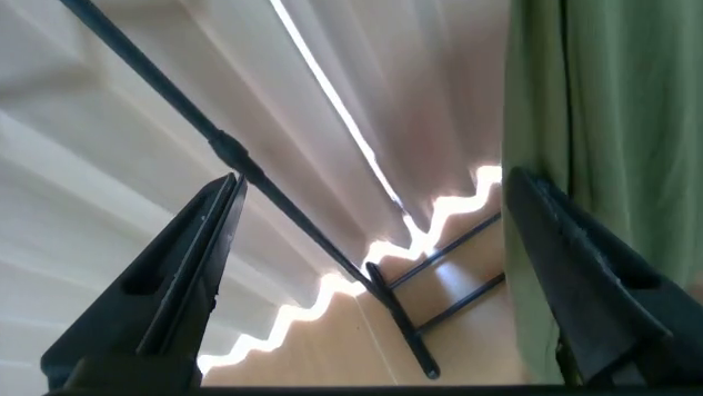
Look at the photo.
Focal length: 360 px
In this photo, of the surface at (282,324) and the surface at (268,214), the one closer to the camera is the surface at (268,214).
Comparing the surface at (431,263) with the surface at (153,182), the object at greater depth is the surface at (431,263).
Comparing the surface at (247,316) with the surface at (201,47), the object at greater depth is the surface at (247,316).
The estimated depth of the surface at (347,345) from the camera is 109.2 cm.
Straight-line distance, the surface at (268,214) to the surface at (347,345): 51.3 cm.
